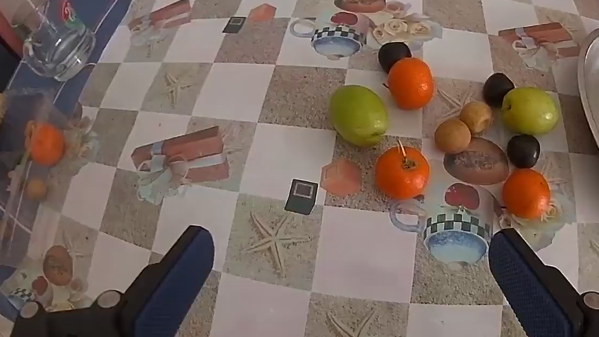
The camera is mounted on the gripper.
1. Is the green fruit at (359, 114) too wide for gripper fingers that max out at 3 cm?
Yes
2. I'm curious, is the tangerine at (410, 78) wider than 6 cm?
No
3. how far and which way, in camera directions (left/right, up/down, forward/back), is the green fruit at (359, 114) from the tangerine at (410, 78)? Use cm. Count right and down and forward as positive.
-3.8, 2.7, -1.1
